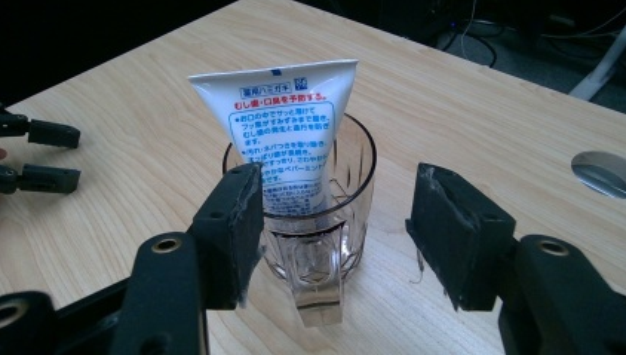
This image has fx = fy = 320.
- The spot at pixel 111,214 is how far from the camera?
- 27.7 centimetres.
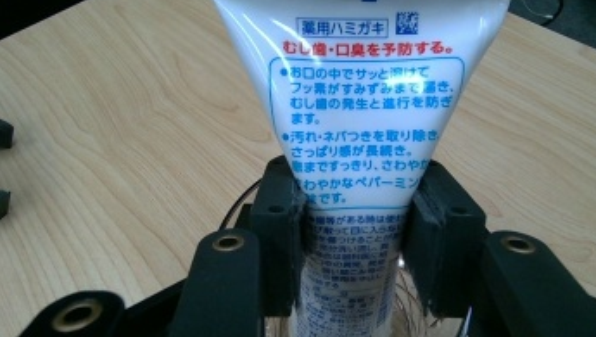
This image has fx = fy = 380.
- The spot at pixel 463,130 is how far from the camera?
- 25.2 centimetres.
